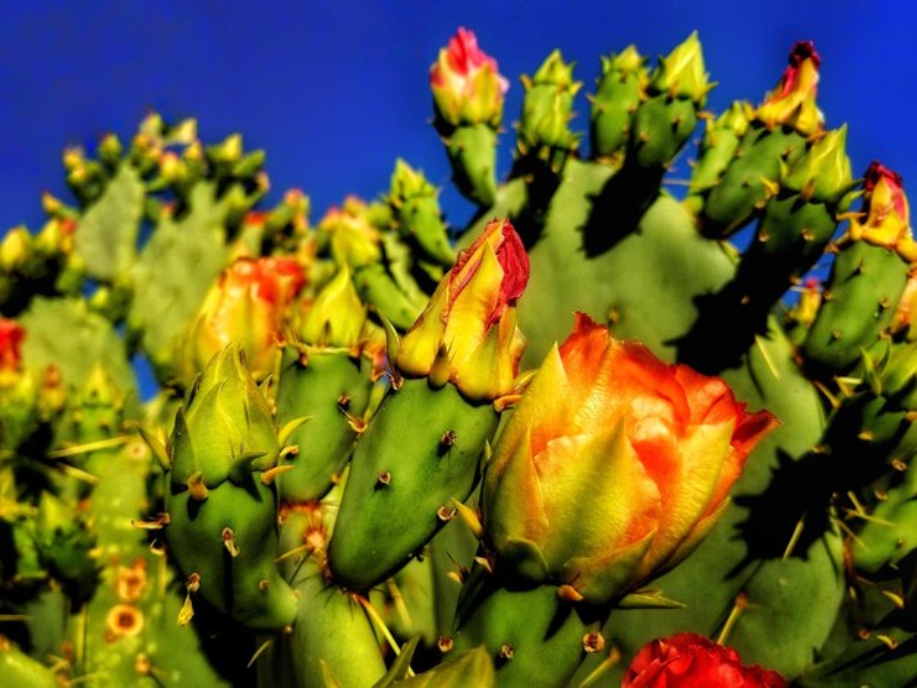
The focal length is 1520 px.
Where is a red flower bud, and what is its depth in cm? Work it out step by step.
Pixel: (473, 318)
Edge pixels: (450, 381), (509, 221)
Size in pixels = sqrt((509 - 450)^2 + (381 - 221)^2) = 171 px
Actual size: about 3.7 cm
Depth = focal length * actual size / size in pixels = 1520 * 3.7 / 171 = 32.9 cm
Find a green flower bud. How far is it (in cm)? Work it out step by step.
Pixel: (822, 170)
Edge pixels: (803, 199), (845, 125)
Size in pixels = sqrt((845 - 803)^2 + (199 - 125)^2) = 85 px
Actual size: about 2.8 cm
Depth = focal length * actual size / size in pixels = 1520 * 2.8 / 85 = 50.1 cm
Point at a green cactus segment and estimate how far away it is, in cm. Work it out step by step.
Pixel: (227, 496)
Edge pixels: (213, 359), (245, 625)
Size in pixels = sqrt((245 - 213)^2 + (625 - 359)^2) = 268 px
Actual size: about 6.1 cm
Depth = focal length * actual size / size in pixels = 1520 * 6.1 / 268 = 34.6 cm
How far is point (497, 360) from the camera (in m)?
0.333
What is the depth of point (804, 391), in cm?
51.1
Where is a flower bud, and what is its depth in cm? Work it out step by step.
Pixel: (614, 466)
Edge pixels: (503, 562), (717, 378)
Size in pixels = sqrt((717 - 503)^2 + (562 - 378)^2) = 282 px
Actual size: about 5.8 cm
Depth = focal length * actual size / size in pixels = 1520 * 5.8 / 282 = 31.3 cm
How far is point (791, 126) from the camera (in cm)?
53.5
